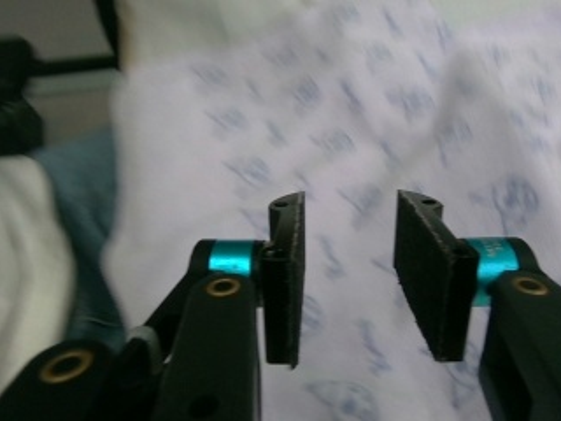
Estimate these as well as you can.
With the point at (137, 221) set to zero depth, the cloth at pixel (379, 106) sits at 0.053 m.
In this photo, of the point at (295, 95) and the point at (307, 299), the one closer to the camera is the point at (307, 299).
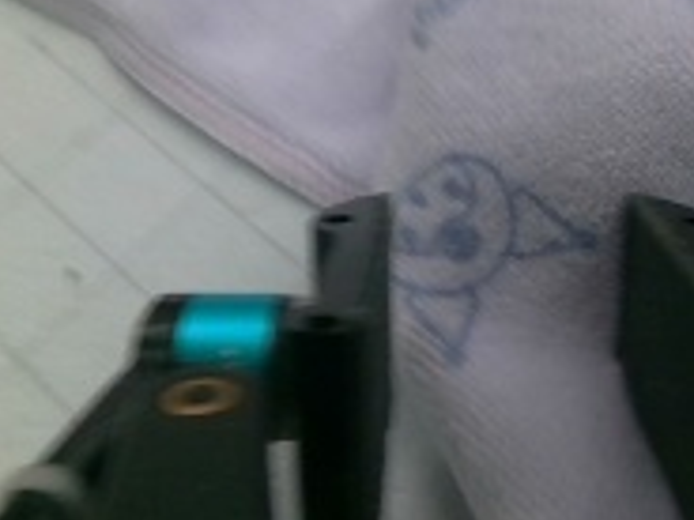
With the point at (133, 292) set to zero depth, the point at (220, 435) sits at -0.065 m.
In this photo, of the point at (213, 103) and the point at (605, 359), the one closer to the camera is the point at (605, 359).
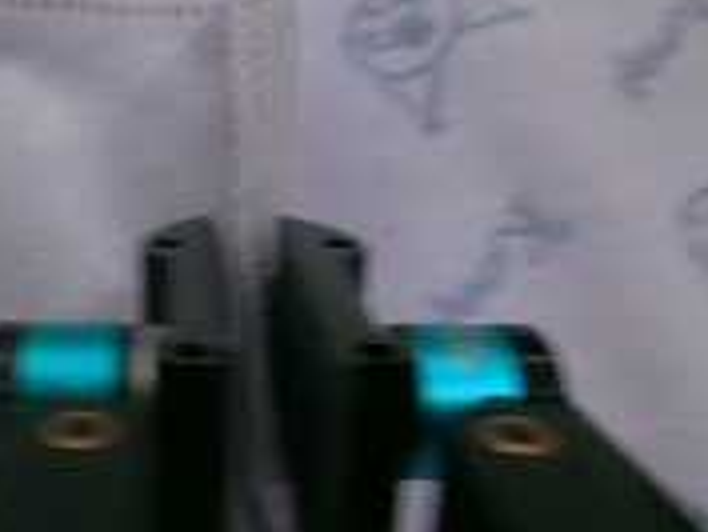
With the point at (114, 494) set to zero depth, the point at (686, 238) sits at 0.082 m.
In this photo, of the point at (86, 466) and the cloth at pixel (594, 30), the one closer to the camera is the point at (86, 466).
